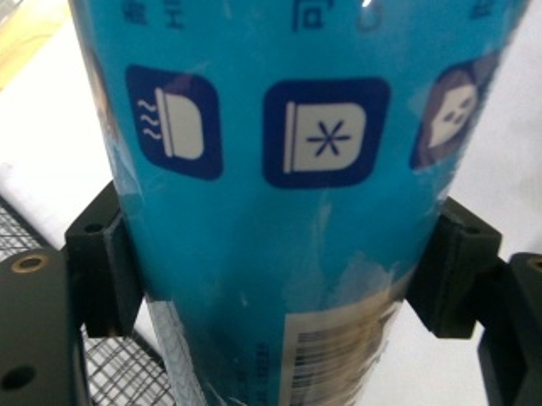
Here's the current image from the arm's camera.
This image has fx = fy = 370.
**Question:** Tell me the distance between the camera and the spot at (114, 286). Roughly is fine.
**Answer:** 76 mm

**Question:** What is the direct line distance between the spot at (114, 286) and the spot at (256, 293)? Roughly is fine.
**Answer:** 33 mm

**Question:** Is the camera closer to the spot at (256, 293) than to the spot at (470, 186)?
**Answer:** yes

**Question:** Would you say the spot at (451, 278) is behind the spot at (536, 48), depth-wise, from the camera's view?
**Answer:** no

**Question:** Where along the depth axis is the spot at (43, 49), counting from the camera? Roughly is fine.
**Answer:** 303 mm

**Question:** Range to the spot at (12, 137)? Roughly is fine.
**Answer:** 294 mm

